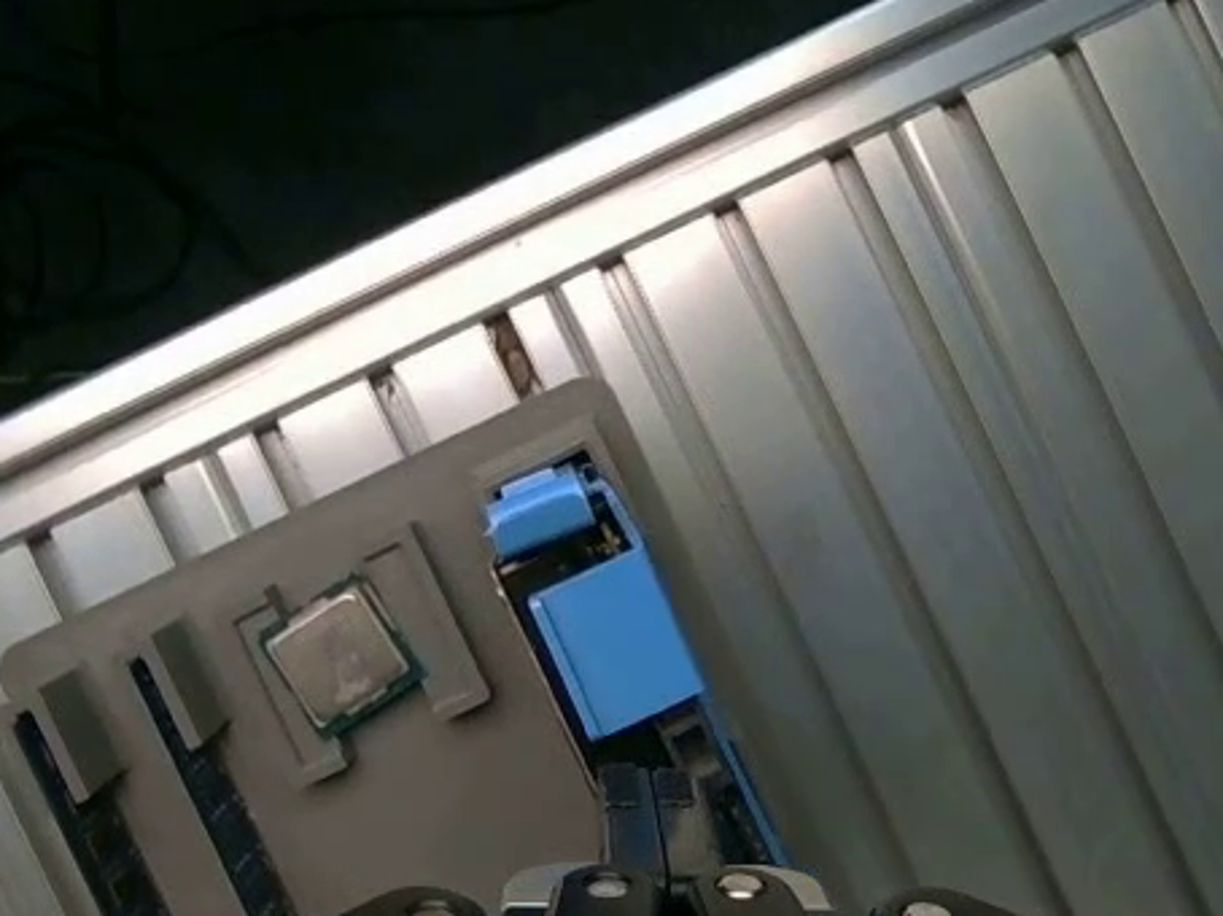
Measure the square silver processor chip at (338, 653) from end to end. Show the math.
Real span ≈ 3.5 cm
Edges: (309, 606), (372, 707)
Apparent span = √((372 − 309)² + (707 − 606)²) = 119 px
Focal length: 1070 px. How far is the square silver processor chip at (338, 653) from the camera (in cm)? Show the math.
Depth = focal length × real span ÷ apparent span = 1070 × 3.5 ÷ 119 = 31.5 cm
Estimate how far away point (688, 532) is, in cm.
33.4
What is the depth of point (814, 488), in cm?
33.5
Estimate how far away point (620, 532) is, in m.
0.184
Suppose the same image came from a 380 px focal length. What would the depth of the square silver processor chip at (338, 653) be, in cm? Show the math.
Depth = focal length × real span ÷ apparent span = 380 × 3.5 ÷ 119 = 11.2 cm
